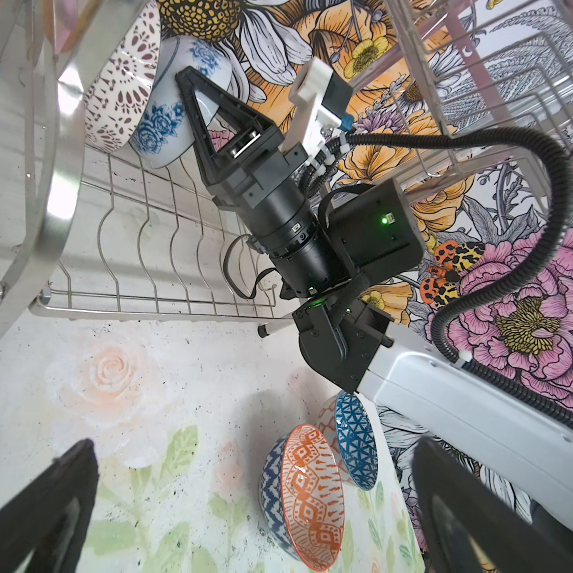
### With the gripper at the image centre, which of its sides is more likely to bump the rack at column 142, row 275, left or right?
left

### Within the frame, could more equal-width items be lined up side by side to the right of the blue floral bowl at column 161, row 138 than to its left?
yes

